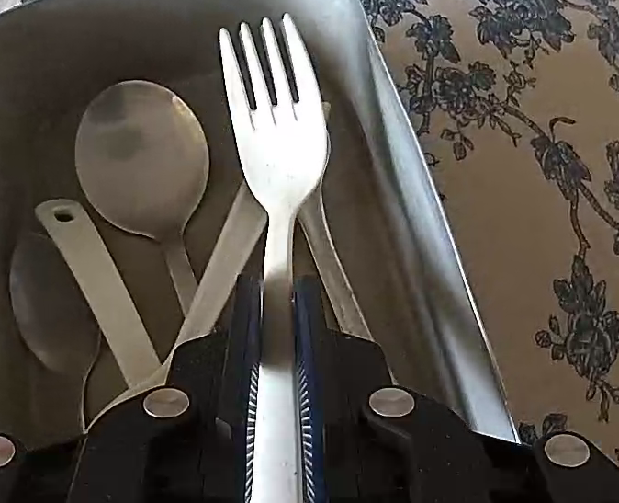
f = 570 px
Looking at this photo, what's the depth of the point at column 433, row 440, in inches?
3.0 inches

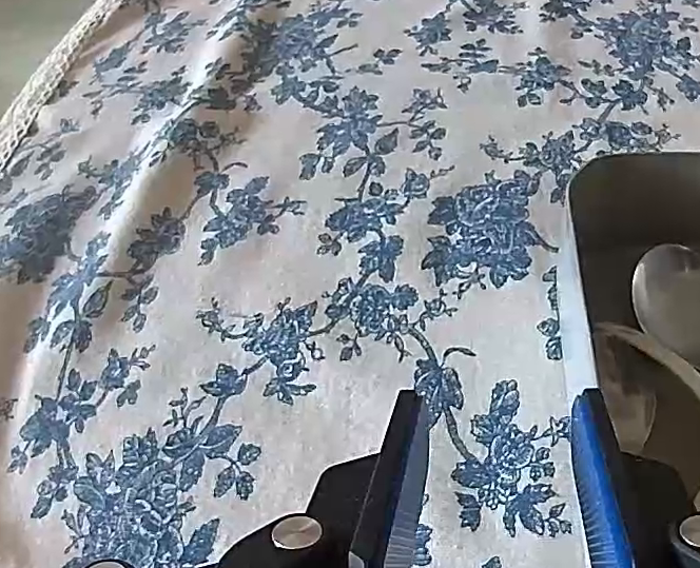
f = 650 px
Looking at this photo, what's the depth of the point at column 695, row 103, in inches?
12.6 inches

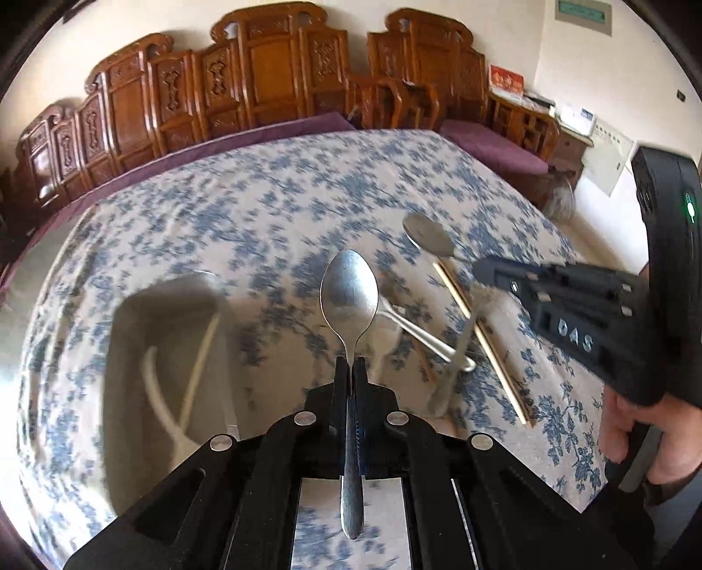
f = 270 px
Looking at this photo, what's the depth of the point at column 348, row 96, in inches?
38.4 inches

